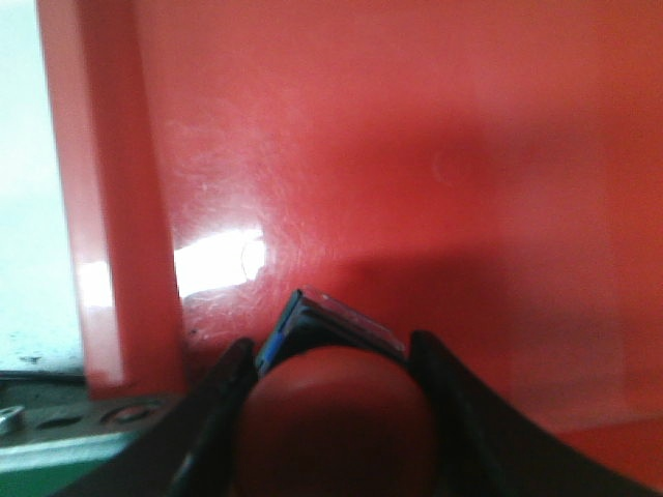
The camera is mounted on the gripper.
<question>camera to the spot at (195,407) distance pls
Tell me briefly.</question>
<answer>Approximately 8.4 cm.</answer>
<question>The spot at (21,319) is how far from the camera? Tell me briefly.</question>
<answer>The camera is 19.4 cm from the spot at (21,319).</answer>
<question>How do the spot at (61,39) and the spot at (403,250) compare, which is closer to the camera? Tell me briefly.</question>
<answer>The spot at (61,39) is closer to the camera.</answer>
<question>Give the depth of the spot at (51,142) relative to the camera. Tell me briefly.</question>
<answer>It's 19.6 cm away.</answer>
<question>Say the depth of the spot at (257,136). Tell me briefly.</question>
<answer>It's roughly 19.7 cm from the lens.</answer>
